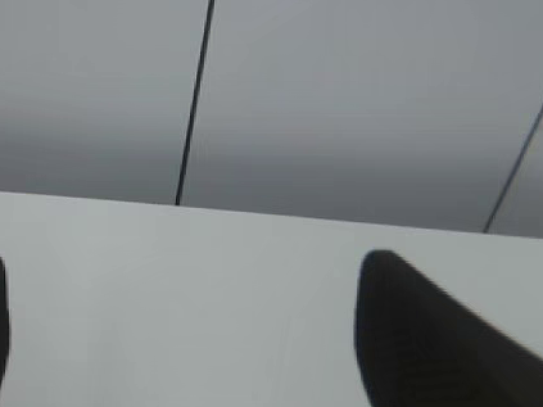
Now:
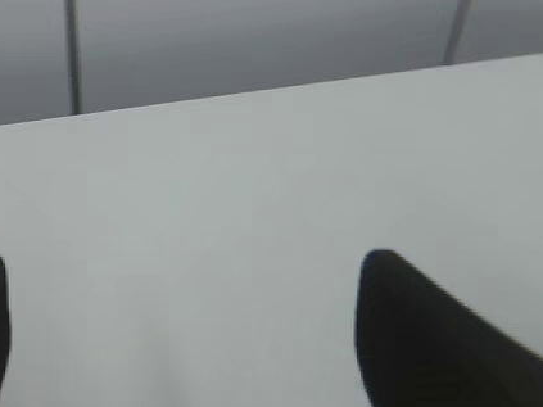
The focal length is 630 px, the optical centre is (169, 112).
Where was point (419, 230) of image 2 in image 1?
hidden
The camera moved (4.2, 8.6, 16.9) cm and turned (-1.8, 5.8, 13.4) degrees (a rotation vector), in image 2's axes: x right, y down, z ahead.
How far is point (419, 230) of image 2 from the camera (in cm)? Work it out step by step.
Match in image 1: hidden, so can't triangulate
Depth by eye ≈ 38.6 cm
